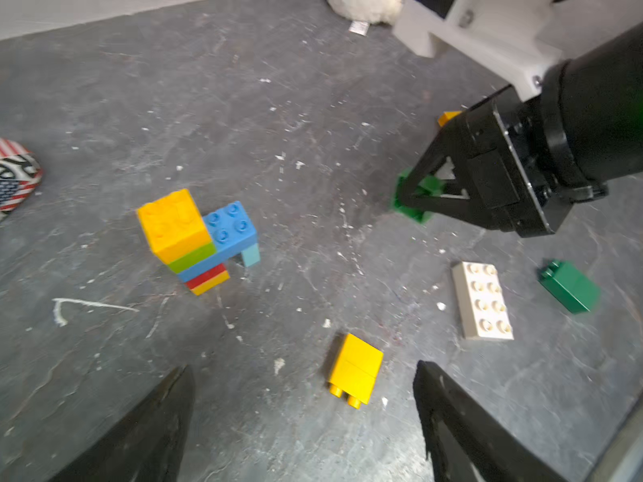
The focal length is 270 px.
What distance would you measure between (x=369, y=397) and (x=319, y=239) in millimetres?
135

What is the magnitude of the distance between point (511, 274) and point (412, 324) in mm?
126

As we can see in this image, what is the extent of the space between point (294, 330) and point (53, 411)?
0.18 meters

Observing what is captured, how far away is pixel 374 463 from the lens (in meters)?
0.21

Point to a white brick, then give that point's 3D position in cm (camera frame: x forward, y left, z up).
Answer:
(483, 307), at (25.1, -14.2, -5.5)

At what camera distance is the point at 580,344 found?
0.27 metres

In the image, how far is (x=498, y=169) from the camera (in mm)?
144

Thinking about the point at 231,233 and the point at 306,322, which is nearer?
the point at 231,233

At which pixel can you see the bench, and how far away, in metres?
[295, 105], 0.349 metres

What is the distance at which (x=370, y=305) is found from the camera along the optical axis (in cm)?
25.6

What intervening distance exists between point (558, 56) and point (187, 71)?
385mm

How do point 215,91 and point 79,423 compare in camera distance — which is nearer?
point 79,423

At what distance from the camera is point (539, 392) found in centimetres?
25.0

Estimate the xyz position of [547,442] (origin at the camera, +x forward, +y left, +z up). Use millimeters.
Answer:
(234, -180, -151)

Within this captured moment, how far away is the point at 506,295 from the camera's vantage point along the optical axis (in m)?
0.28

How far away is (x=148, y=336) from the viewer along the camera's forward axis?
0.21 metres

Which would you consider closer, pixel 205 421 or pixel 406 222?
pixel 205 421

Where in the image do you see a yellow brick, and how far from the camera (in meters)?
(356,368), 0.218 meters

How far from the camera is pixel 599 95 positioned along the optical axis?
110 mm

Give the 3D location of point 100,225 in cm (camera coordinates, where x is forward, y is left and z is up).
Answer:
(24.4, 21.2, 1.4)
